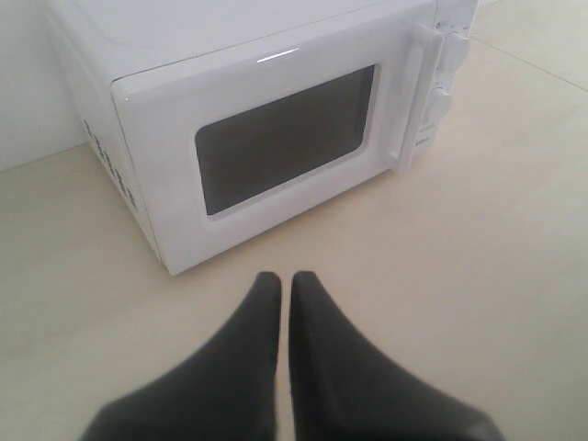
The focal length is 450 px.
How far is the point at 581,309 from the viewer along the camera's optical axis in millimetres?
491

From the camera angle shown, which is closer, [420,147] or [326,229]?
[326,229]

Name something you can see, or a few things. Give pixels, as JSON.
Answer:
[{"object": "window", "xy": [286, 137]}]

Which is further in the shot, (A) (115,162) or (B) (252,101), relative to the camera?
(A) (115,162)

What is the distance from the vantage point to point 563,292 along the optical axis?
1.658 feet

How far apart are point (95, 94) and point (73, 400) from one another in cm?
28.0

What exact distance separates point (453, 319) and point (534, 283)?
0.370ft

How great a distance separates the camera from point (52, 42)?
54.0 centimetres

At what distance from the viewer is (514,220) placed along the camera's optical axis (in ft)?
1.907

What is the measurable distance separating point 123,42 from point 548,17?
98.7 centimetres

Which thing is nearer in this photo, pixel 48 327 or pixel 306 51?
pixel 306 51

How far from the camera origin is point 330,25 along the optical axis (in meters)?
0.410

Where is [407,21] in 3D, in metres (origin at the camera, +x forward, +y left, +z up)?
(0.439, -0.111, 0.172)

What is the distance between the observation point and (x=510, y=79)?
824 millimetres

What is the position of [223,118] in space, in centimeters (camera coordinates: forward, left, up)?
(40.0, 6.1, 7.3)

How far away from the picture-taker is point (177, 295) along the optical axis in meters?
0.490

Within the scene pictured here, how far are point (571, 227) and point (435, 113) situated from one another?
220mm

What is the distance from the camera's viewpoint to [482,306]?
489 mm
